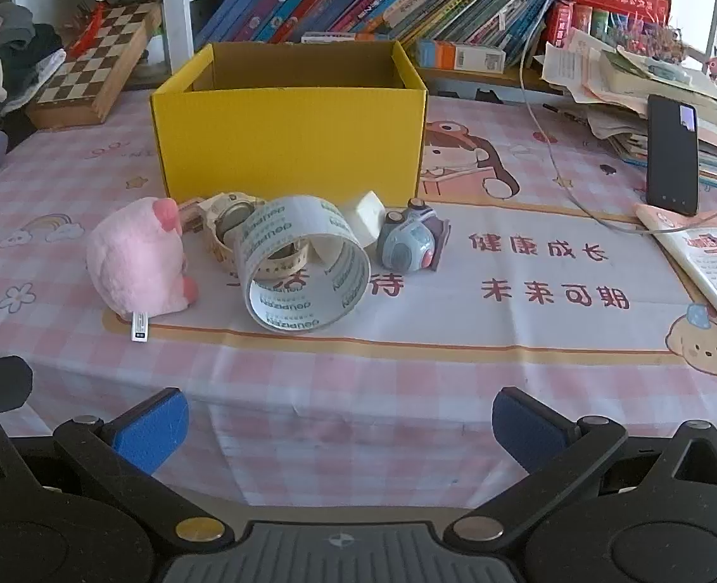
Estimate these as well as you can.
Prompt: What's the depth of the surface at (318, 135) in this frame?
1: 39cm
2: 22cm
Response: 1

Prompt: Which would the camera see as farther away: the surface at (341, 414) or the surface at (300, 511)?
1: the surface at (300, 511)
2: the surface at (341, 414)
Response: 1

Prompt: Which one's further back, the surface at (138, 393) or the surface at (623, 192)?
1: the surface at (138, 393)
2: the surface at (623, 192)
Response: 2

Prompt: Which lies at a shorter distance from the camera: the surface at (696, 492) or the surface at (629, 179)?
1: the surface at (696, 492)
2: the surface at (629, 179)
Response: 1

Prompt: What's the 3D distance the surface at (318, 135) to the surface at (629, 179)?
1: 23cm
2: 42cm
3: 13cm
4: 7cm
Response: 2

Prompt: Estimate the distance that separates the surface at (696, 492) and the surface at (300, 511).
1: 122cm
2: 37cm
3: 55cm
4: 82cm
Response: 2

